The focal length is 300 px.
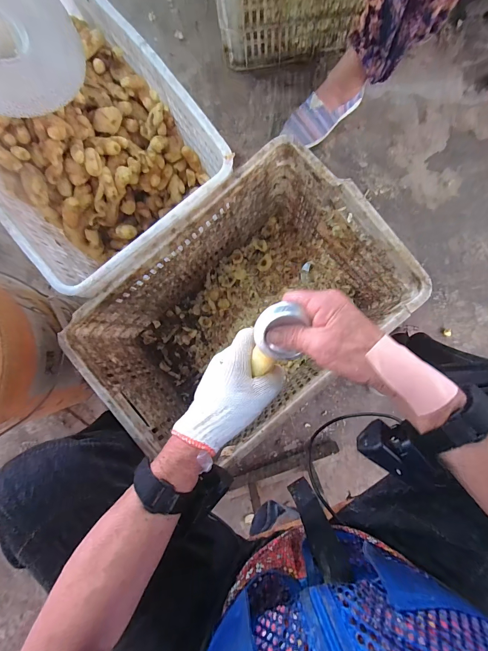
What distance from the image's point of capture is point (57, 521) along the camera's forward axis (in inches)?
11.77

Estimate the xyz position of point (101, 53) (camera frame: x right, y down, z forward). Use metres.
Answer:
(-0.272, -0.520, 0.595)

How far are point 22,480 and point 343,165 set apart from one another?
0.85m

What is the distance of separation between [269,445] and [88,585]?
52.9cm

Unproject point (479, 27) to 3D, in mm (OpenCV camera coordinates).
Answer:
(594, -749, 760)

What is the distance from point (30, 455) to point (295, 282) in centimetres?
57.2

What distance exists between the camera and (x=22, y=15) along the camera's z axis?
1.725 ft

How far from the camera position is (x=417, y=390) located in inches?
9.57

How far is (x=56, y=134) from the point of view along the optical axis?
54.8cm

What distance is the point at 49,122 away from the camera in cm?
55.6

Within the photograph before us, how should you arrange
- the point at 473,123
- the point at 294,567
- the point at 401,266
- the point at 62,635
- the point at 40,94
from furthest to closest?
the point at 473,123 > the point at 40,94 > the point at 401,266 > the point at 294,567 > the point at 62,635

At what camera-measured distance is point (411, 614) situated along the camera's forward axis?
221mm

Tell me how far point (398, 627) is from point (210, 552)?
8.72 inches

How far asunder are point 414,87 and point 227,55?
0.48m

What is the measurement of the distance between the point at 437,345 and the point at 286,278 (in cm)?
34.3

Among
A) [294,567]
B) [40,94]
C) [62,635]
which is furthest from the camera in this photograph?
[40,94]

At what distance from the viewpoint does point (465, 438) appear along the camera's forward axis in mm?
233

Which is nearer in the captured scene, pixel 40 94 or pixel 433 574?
pixel 433 574

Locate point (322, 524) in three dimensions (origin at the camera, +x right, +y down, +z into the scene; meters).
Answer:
(0.091, 0.230, 0.348)

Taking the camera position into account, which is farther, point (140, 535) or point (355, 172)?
point (355, 172)

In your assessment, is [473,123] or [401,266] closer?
[401,266]

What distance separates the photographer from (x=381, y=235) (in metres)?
0.48

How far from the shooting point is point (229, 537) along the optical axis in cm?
41.1
